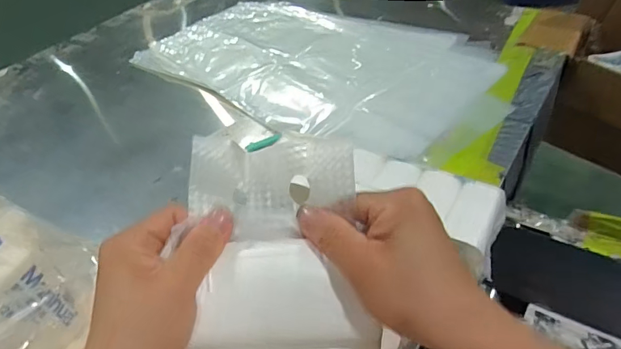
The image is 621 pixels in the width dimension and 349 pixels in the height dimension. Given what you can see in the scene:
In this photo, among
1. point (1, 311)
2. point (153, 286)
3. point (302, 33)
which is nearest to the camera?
point (153, 286)

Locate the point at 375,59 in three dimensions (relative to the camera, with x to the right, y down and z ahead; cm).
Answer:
(17.0, -30.3, 115.6)

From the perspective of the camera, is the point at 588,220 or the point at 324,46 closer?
the point at 588,220

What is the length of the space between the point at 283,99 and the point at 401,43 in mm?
411

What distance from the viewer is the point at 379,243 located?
235 millimetres

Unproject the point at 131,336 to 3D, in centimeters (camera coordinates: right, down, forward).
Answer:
(-9.4, 8.5, 22.3)

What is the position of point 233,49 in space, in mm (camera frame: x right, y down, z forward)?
(-224, -363, 1258)

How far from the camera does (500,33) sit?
4.055 feet

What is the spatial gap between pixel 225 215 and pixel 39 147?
0.94 meters

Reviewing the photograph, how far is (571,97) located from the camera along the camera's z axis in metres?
1.22

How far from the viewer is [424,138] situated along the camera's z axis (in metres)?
0.93

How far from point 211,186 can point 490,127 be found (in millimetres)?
780

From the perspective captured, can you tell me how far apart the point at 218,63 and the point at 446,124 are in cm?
64.9

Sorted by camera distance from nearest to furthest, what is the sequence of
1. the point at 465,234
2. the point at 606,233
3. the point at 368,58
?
the point at 465,234
the point at 606,233
the point at 368,58

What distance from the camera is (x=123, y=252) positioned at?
0.24 m

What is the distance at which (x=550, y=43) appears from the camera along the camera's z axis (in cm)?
115.1

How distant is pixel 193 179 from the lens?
27.4 cm

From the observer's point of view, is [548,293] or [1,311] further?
[548,293]

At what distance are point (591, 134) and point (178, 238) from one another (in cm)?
129.2

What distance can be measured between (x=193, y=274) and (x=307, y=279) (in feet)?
0.22

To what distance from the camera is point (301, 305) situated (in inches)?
9.94

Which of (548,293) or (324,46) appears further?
(324,46)

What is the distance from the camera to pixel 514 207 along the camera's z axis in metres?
0.74
